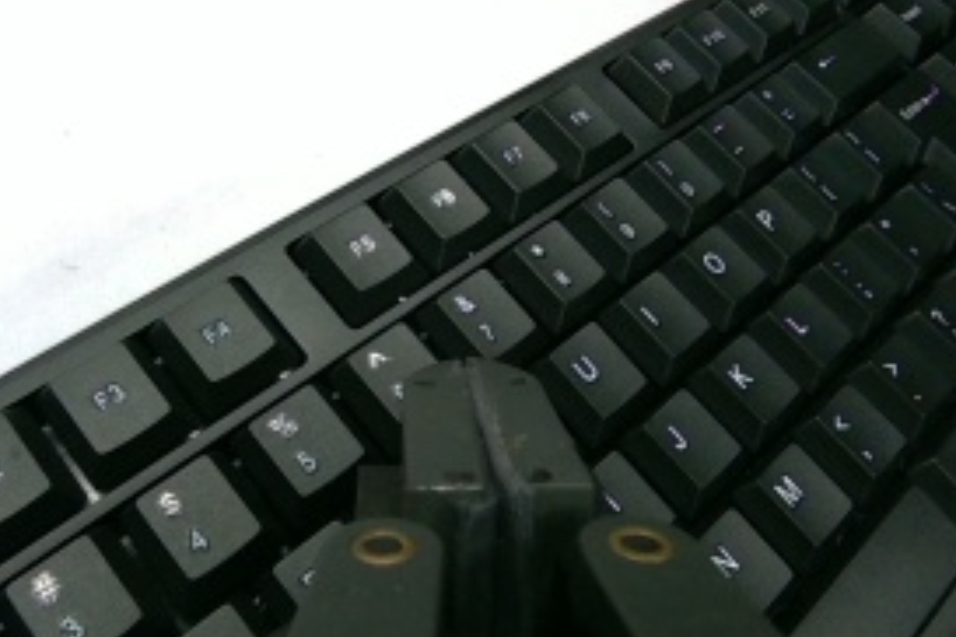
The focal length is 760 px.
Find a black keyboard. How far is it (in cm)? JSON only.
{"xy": [786, 225], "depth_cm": 15.3}
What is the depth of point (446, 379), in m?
0.10
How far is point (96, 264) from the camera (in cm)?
14.6
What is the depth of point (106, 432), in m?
0.11
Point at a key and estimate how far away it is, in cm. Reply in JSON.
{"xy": [225, 348], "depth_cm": 11.7}
